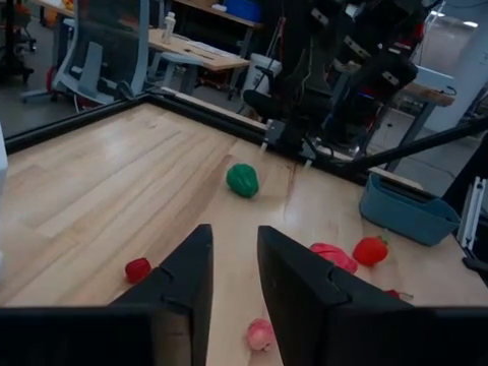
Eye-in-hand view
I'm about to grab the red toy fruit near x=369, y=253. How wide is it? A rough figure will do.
4 cm

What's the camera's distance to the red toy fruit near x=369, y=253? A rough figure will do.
47 cm

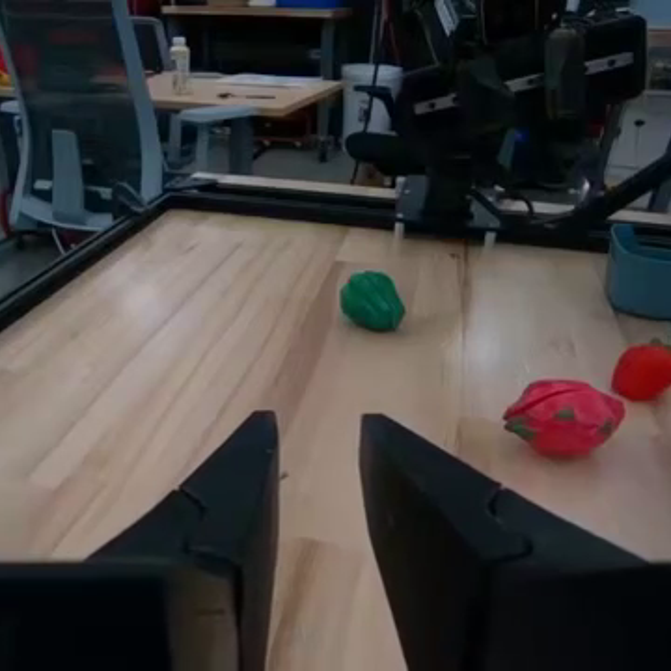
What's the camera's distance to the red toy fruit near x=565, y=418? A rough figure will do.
37 cm

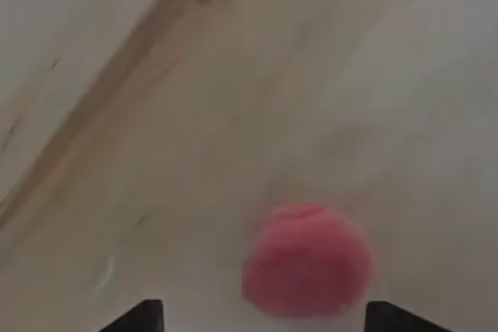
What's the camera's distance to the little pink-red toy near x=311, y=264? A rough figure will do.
12 cm

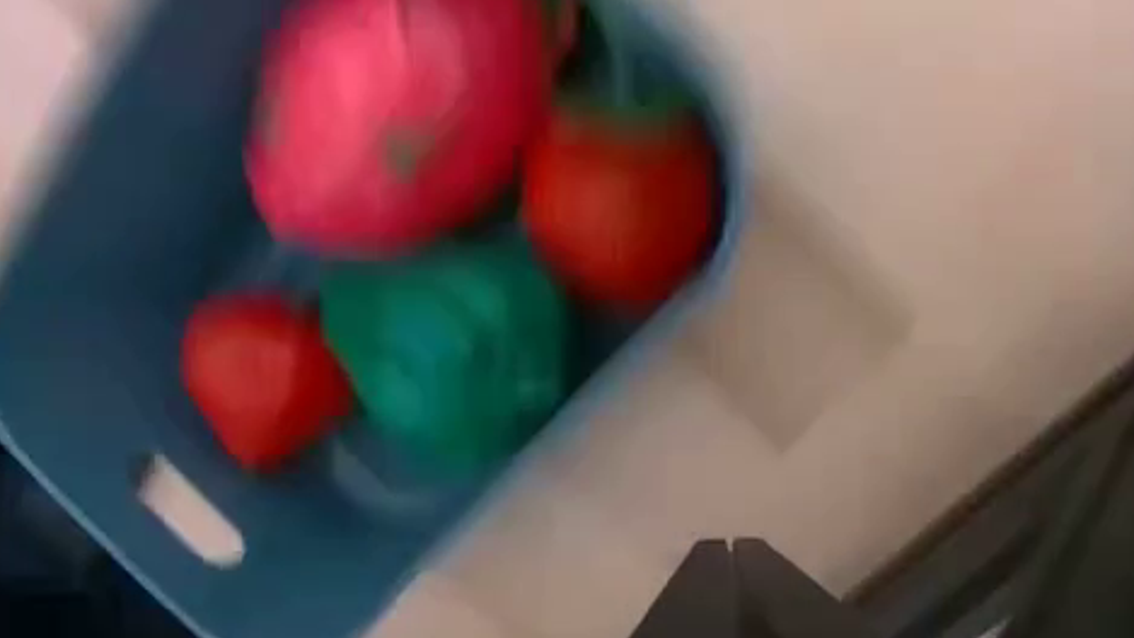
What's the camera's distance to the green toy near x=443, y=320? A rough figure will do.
16 cm

